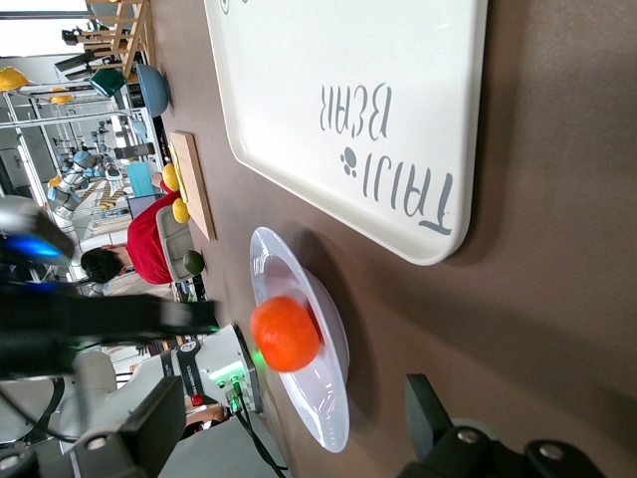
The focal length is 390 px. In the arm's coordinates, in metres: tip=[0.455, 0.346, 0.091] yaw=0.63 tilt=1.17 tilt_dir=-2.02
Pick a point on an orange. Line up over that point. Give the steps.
Orange: pixel (286, 334)
Going straight down, the gripper lands at: (456, 315)
Error right in the picture ≈ -0.138 m
Error up in the picture ≈ -0.120 m
Picture right, in the arm's axes = (cos(yaw), sin(yaw)) = (cos(0.63), sin(0.63)) = (0.808, 0.589)
Picture up, in the arm's axes = (-sin(yaw), cos(yaw)) = (-0.589, 0.808)
Move = error right × picture right + error up × picture up = -0.138 × (0.808, 0.589) + (-0.120) × (-0.589, 0.808) = (-0.041, -0.178) m
Target = tip + move = (0.455, 0.346) + (-0.041, -0.178) = (0.414, 0.168) m
Distance to move = √((-0.041)² + (-0.178)²) = 0.183 m
Lined up already (within 0.02 m)? 0.183 ≥ 0.02, so no
